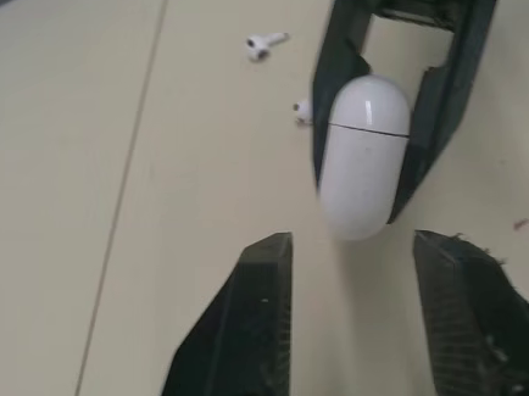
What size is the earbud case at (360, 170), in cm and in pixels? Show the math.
Real size ≈ 4.6 cm
Endpoints: (348, 239), (378, 76)
Size in pixels = √((378 − 348)² + (239 − 76)²) = 166 px
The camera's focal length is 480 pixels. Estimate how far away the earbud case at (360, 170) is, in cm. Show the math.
Depth = focal length × real size / size in pixels = 480 × 4.6 / 166 = 13.3 cm
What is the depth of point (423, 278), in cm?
9.4
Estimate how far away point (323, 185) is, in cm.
13.5
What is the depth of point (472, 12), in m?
0.140
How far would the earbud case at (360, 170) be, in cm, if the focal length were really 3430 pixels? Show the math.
Depth = focal length × real size / size in pixels = 3430 × 4.6 / 166 = 95.0 cm
